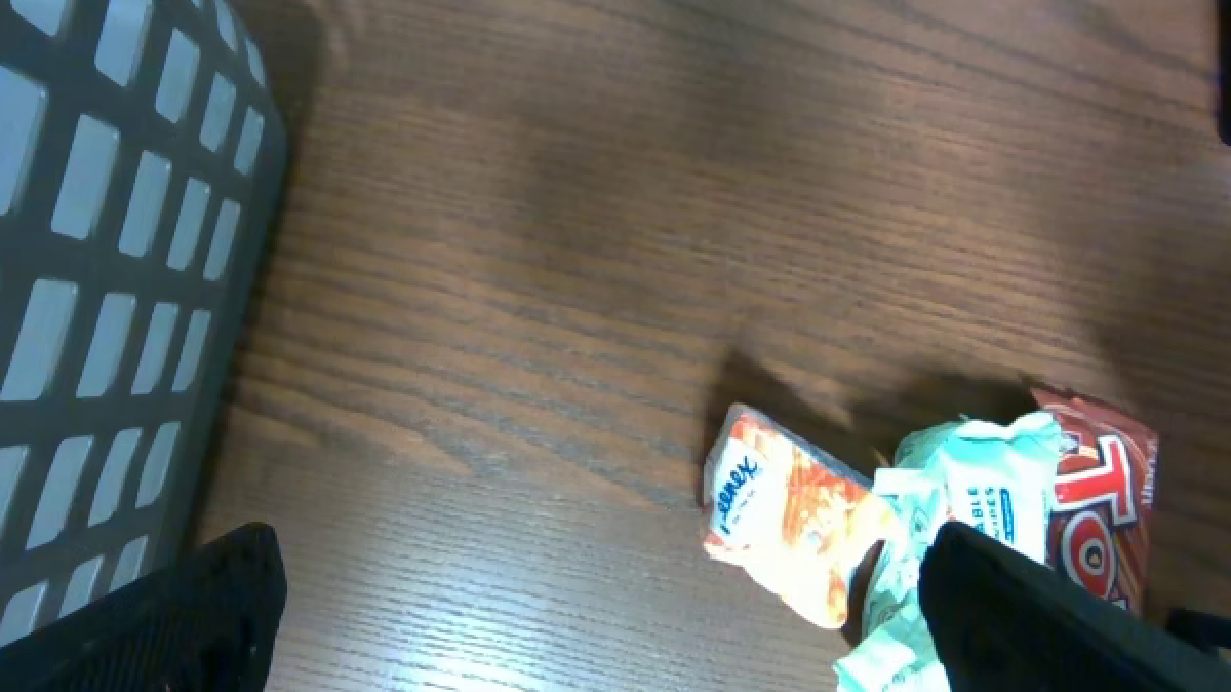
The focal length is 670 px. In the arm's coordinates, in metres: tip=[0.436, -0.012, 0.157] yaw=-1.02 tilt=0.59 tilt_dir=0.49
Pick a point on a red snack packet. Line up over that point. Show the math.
Red snack packet: pixel (1098, 536)
Where the gripper would land: (582, 468)
Gap right in the picture: about 0.187 m
Gap up in the picture: about -0.023 m
Picture right, in the arm's axes = (cos(yaw), sin(yaw)) = (cos(-1.02), sin(-1.02)) = (0.523, -0.852)
Picture up, in the arm's axes = (-sin(yaw), cos(yaw)) = (0.852, 0.523)
Move = gap right * picture right + gap up * picture up = 0.187 * (0.523, -0.852) + (-0.023) * (0.852, 0.523) = (0.078, -0.171) m
Target = tip + move = (0.436, -0.012) + (0.078, -0.171) = (0.514, -0.183) m
Length of the move = sqrt(0.078^2 + (-0.171)^2) = 0.188 m
Lined up already (within 0.02 m)? 0.188 >= 0.02, so no
